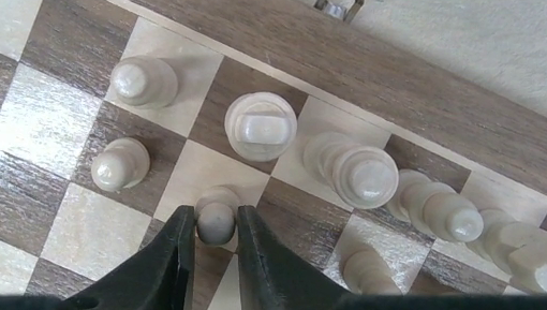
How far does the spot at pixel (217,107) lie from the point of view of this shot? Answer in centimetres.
15 centimetres
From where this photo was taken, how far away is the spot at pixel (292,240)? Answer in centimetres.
16 centimetres
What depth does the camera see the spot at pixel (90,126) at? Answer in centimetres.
15 centimetres
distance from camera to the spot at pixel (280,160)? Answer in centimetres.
16 centimetres
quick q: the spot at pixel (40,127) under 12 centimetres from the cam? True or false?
False
